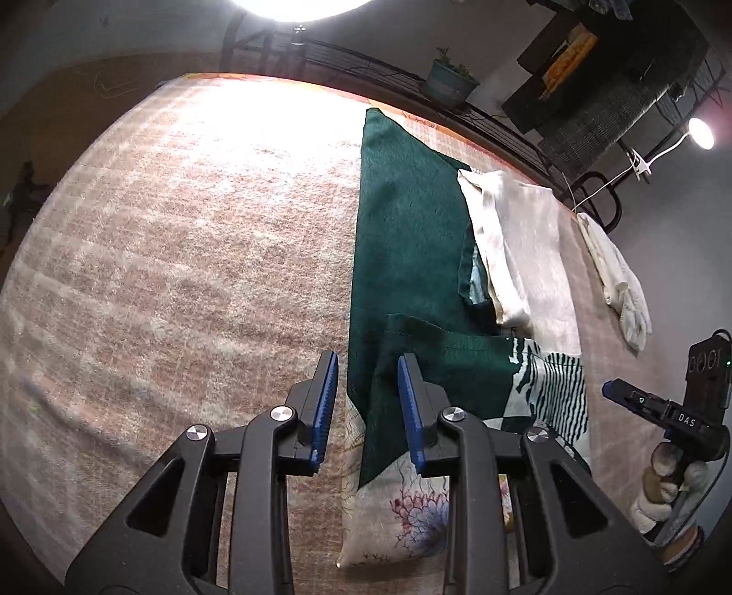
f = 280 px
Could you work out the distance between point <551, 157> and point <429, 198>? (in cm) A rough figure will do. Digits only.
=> 62
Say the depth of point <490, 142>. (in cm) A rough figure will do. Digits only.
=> 72
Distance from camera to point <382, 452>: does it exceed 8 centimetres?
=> yes
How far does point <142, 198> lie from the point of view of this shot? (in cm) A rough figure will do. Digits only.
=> 17
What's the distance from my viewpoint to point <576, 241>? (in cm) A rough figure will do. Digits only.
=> 39
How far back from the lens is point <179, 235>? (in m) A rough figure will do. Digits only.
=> 0.17
